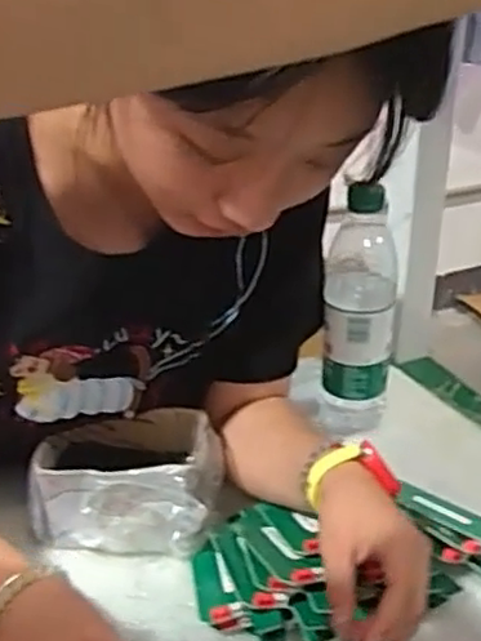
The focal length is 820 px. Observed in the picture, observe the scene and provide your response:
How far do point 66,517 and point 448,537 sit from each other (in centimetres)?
29.2

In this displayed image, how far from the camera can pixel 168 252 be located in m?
0.597

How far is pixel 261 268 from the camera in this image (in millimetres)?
642

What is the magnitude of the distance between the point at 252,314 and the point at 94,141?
0.612ft

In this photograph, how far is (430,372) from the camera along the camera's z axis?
2.918ft

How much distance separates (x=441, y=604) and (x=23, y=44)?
0.483 metres

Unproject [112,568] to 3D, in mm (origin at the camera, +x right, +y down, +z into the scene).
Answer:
(-99, 191, 619)

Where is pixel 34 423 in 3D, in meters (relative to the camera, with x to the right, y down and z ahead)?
(-0.156, 0.078, 0.614)

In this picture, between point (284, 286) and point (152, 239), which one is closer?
point (152, 239)

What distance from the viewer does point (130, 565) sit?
2.032ft

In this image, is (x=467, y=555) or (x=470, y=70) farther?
(x=470, y=70)

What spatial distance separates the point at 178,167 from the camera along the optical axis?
17.36 inches

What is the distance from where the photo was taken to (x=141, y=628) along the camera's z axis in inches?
22.10

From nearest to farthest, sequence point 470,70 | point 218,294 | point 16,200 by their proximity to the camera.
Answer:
point 16,200 < point 218,294 < point 470,70

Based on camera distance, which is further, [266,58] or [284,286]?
[284,286]

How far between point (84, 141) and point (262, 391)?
9.98 inches

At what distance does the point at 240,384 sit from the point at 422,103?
0.307m

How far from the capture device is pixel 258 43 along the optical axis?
0.761ft

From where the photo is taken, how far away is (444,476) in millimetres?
721

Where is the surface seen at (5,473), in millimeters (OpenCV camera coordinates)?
(-208, 136, 714)

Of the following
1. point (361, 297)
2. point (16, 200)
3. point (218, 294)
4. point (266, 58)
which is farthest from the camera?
point (361, 297)

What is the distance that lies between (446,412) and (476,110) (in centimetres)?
194.0

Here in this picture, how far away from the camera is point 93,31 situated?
217 millimetres
